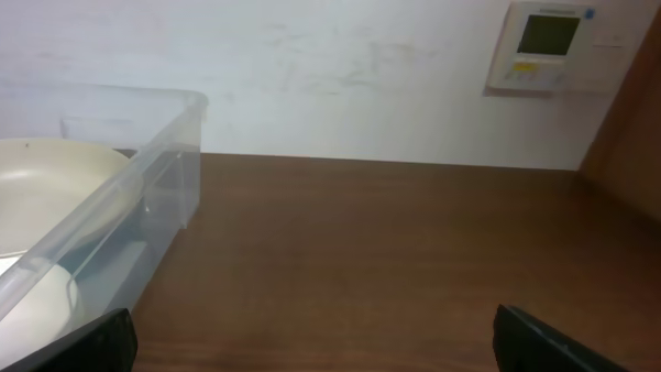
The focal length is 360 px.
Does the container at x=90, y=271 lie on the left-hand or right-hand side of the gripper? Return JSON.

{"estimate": "left"}

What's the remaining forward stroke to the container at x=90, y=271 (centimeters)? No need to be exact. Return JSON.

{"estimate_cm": 12}

